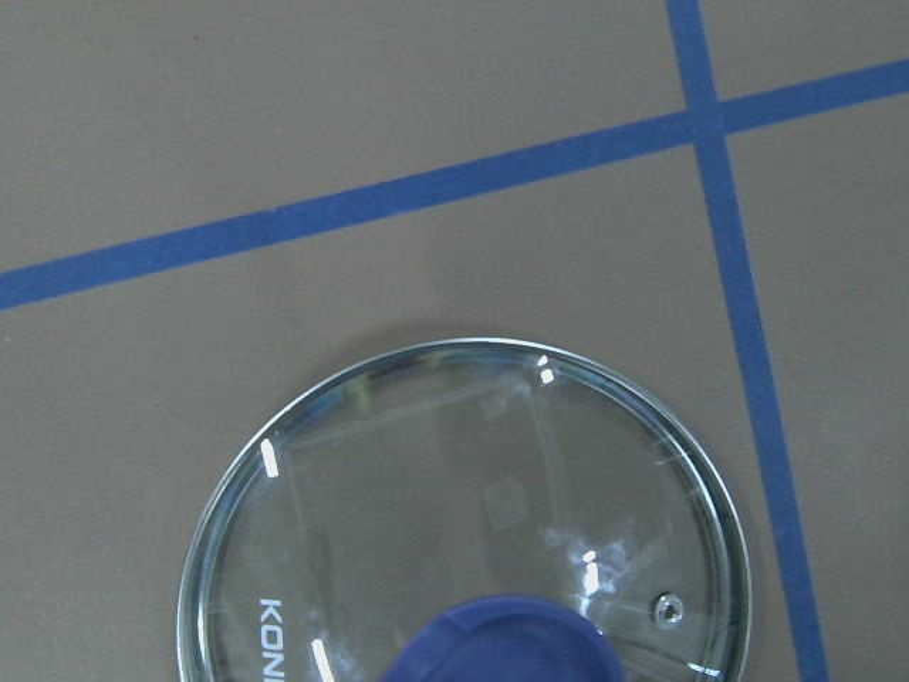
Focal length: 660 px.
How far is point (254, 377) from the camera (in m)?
0.197
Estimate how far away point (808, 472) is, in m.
0.217
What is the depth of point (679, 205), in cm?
20.4
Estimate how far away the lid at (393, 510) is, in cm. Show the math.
True size ≈ 16.7 cm
Edges: (206, 510), (733, 510)
Size in the image = 733 - 206 = 527 px
Distance = focal length × true size / size in the image = 660 × 16.7 / 527 = 20.9 cm
